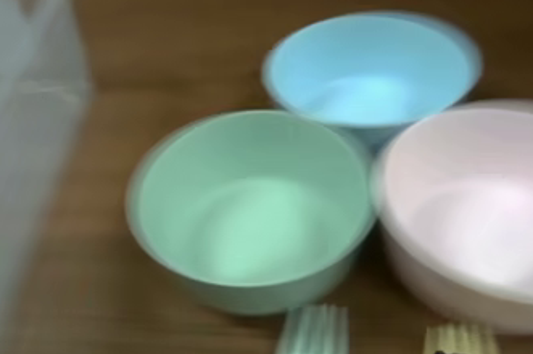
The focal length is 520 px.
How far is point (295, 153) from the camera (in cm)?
30.4
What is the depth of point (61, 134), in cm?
37.2
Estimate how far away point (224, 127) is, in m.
0.305
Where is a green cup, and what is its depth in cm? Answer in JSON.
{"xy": [250, 208], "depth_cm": 31.1}
